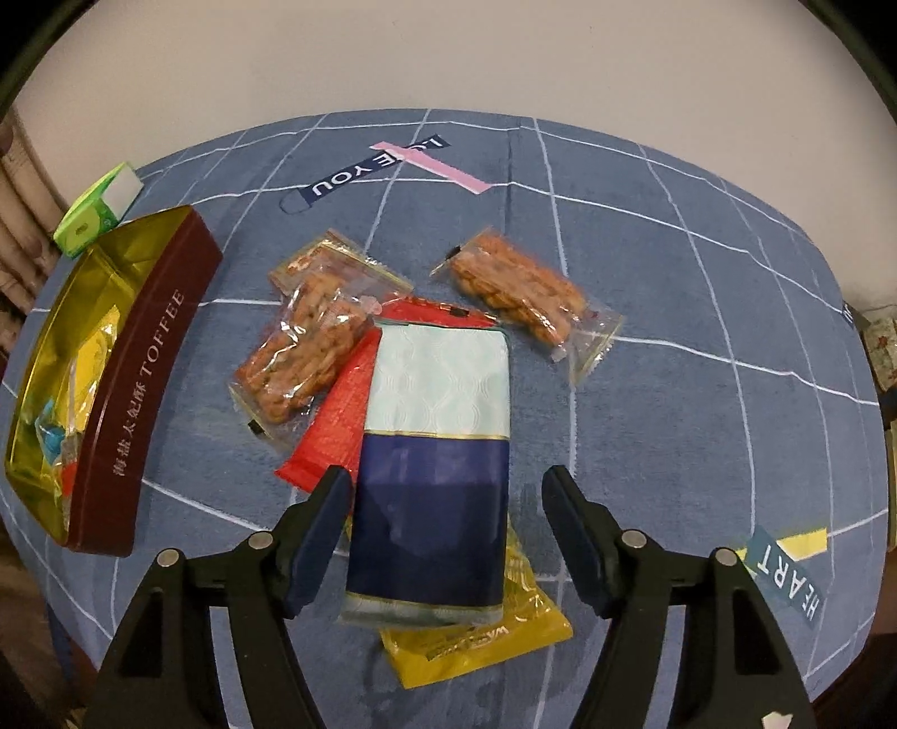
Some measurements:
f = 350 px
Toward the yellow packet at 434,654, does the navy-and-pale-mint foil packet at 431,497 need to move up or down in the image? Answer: down
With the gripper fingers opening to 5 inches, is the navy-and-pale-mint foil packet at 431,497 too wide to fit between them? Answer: nope
